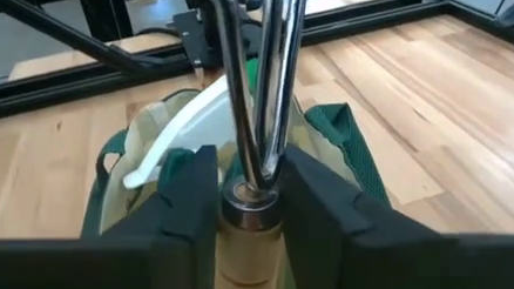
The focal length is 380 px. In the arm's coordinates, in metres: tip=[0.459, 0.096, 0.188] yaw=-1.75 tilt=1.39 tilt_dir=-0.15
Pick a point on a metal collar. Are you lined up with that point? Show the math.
Metal collar: pixel (250, 216)
Where the gripper would land, going straight down: (248, 158)
Gap right in the picture ≈ -0.001 m
Gap up in the picture ≈ -0.021 m
Picture right, in the arm's axes = (cos(yaw), sin(yaw)) = (cos(-1.75), sin(-1.75)) = (-0.178, -0.984)
Picture up, in the arm's axes = (-sin(yaw), cos(yaw)) = (0.984, -0.178)
Move = gap right * picture right + gap up * picture up = -0.001 * (-0.178, -0.984) + (-0.021) * (0.984, -0.178) = (-0.020, 0.005) m
Goal = tip + move = (0.459, 0.096) + (-0.020, 0.005) = (0.439, 0.101) m
Distance to move = sqrt((-0.020)^2 + 0.005^2) = 0.021 m
Lined up (within 0.02 m)? 0.021 >= 0.02, so no
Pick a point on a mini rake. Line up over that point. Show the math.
Mini rake: pixel (235, 58)
Where the gripper would land, going straight down: (248, 158)
Gap right in the picture ≈ 0.000 m
Gap up in the picture ≈ -0.006 m, ignoring height (the point only appears above the landing spot because of the viewpoint)
Picture right, in the arm's axes = (cos(yaw), sin(yaw)) = (cos(-1.75), sin(-1.75)) = (-0.178, -0.984)
Picture up, in the arm's axes = (-sin(yaw), cos(yaw)) = (0.984, -0.178)
Move = gap right * picture right + gap up * picture up = 0.000 * (-0.178, -0.984) + (-0.006) * (0.984, -0.178) = (-0.006, 0.001) m
Goal = tip + move = (0.459, 0.096) + (-0.006, 0.001) = (0.453, 0.097) m
Distance to move = sqrt((-0.006)^2 + 0.001^2) = 0.006 m
Lined up before the move (within 0.02 m)? 0.006 < 0.02, so yes
